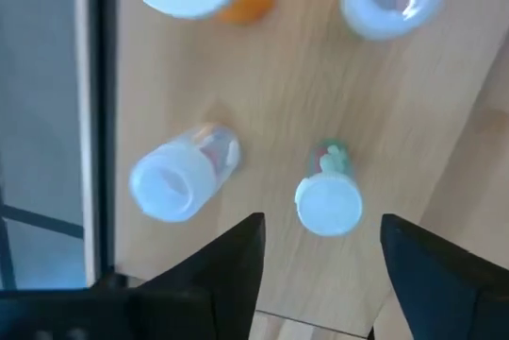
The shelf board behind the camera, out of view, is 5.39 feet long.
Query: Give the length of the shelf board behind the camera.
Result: 5.39 feet
Query: Say the depth of the medicine bottles located at (328, 193). Use cm. Leave out the unit.
Result: 12.1
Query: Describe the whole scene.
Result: A black two-fingered gripper is above a light wood-toned surface with several small containers that have white or pale tops. One container sits just ahead of the gap between the fingers, another is to its left, and others are partly cut off at the top edge. A grey area with dark lines is visible along the left side.
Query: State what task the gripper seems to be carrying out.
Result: Reaching to pick up a small container
Query: If the end effector should aim straight at the medicine bottles located at (328, 193), what in-plane move is needed (cm)? Leave out the unit. Use signs: + is right and up.
Result: [0.2, 0.6]
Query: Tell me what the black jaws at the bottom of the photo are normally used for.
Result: Gripping and holding objects
